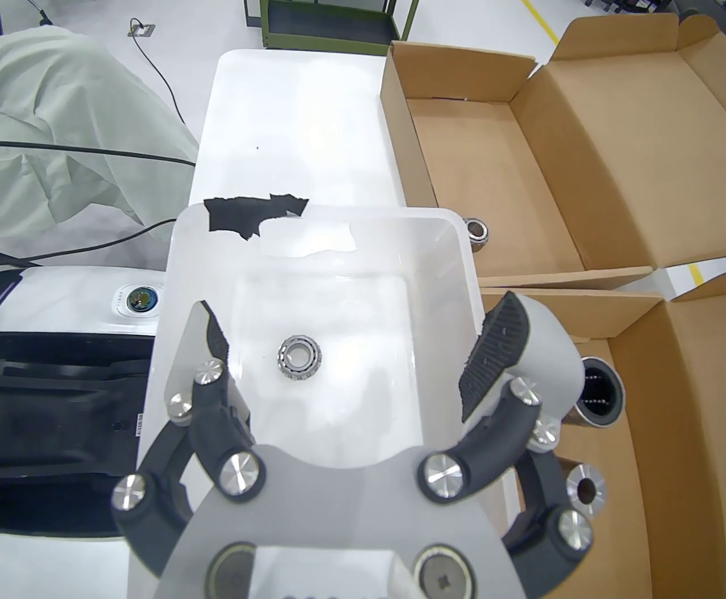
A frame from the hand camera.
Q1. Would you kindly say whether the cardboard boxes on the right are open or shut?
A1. Open

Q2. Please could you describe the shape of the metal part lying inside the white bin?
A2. It is ring-shaped, with a round hole through its centre.

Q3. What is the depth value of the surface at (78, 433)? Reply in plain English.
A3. About 44.3 cm.

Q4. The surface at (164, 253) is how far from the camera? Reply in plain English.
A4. Maybe 88.0 cm.

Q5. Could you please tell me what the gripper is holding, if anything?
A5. Nothing

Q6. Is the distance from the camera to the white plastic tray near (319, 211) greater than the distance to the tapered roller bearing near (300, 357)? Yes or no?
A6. no

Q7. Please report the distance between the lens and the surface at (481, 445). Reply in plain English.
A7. The surface at (481, 445) sits about 6.6 cm away.

